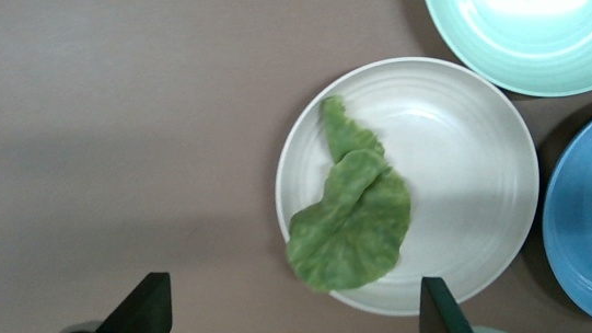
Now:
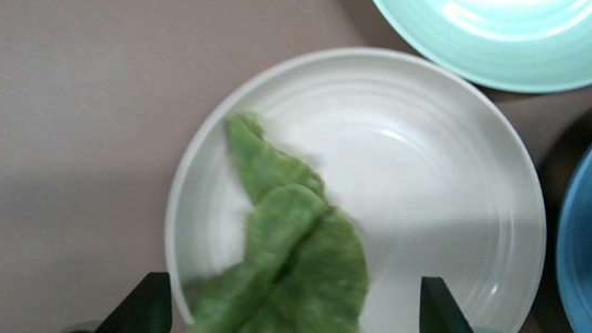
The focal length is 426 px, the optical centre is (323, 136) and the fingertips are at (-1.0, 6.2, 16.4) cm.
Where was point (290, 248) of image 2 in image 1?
[361, 193]
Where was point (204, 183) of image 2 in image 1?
[301, 144]
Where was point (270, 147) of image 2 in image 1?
[351, 121]
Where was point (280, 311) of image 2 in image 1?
[347, 237]
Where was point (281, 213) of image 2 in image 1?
[357, 168]
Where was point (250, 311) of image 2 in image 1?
[330, 235]
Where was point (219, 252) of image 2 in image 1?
[304, 193]
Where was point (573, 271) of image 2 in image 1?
[554, 223]
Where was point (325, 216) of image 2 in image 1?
[384, 173]
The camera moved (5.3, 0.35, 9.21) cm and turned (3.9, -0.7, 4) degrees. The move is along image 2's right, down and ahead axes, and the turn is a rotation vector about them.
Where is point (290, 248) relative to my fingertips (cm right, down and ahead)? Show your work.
In image 1: (361, 193)
Lens distortion: small
Without the rotation = (361, 193) rotated by (-3.9, 0.7, -4) degrees = (372, 220)
Disparity in x = 372 − 290 = 82 px
Pixels from centre = 372 − 323 = 49 px
Depth = (focal length × move right − pixels from centre × move ahead) / disparity = (426 × 5.3 − 49 × 9.21) / 82 = (2257.8 − 451.29) / 82 = 1806.51 / 82 = 22.0 cm
Right of the camera = (x − centre x) × depth / focal length = (290 − 323) × 22.0 / 426 = -1.7 cm
Down from the camera = (y − centre y) × depth / focal length = (248 − 136) × 22.0 / 426 = 5.8 cm
From the fingertips = (right, down, depth) − fingertips = (-1.7, 5.8, 22.0) − (-1.0, 6.2, 16.4) = (-0.7, -0.4, 5.6) cm
Would closing now pinch that exact spot? no
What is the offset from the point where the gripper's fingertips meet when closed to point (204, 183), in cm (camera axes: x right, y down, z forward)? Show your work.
In image 1: (301, 144)
Lens distortion: small
Without the rotation = (301, 144) rotated by (-3.9, 0.7, -4) degrees = (308, 174)
Disparity in x = 308 − 204 = 104 px
Pixels from centre = 308 − 323 = -15 px
Depth = (focal length × move right − pixels from centre × move ahead) / disparity = (426 × 5.3 − (-15) × 9.21) / 104 = (2257.8 − (-138.15)) / 104 = 2395.95 / 104 = 23.0 cm
Right of the camera = (x − centre x) × depth / focal length = (204 − 323) × 23.0 / 426 = -6.4 cm
Down from the camera = (y − centre y) × depth / focal length = (183 − 136) × 23.0 / 426 = 2.5 cm
From the fingertips = (right, down, depth) − fingertips = (-6.4, 2.5, 23.0) − (-1.0, 6.2, 16.4) = (-5.4, -3.7, 6.6) cm
Would closing now pinch that exact spot? no
